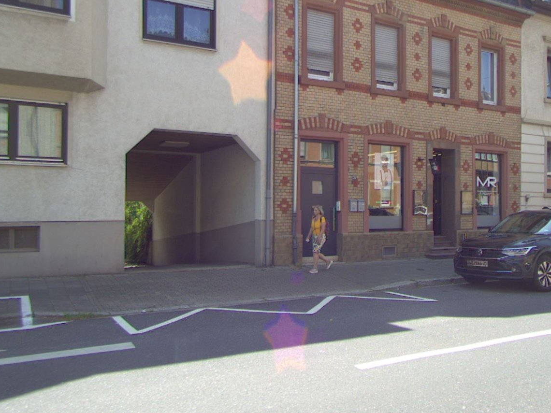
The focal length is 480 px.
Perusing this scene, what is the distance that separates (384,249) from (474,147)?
15.6 feet

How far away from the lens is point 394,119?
13655 millimetres

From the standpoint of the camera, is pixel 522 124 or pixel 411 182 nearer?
pixel 411 182

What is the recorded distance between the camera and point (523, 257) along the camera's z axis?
9.11 meters

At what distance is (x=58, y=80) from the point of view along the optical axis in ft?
31.2

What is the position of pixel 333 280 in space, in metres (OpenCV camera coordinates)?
(1.30, 1.57, 10.56)

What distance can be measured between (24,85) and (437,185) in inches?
468

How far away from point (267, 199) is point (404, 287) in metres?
3.94

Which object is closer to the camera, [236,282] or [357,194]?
[236,282]

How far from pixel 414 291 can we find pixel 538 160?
10.3 m

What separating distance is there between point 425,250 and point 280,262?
4.90 m

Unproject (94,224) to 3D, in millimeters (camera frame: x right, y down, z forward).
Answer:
(-3838, 366, 10190)

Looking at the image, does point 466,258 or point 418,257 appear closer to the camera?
point 466,258

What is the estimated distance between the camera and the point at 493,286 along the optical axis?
32.9 ft

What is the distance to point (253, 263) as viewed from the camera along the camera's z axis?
472 inches

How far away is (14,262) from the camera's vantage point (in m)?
9.55

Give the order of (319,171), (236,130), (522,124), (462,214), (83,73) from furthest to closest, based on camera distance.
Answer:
(522,124)
(462,214)
(319,171)
(236,130)
(83,73)

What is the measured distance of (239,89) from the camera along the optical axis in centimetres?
1161

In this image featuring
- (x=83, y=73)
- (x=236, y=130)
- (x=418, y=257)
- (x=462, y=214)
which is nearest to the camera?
(x=83, y=73)

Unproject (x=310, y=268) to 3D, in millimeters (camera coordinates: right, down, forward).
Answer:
(833, 1415, 11291)

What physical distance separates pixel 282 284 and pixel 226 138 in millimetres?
4582

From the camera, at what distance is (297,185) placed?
12.4 metres

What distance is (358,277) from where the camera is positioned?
10.8 m
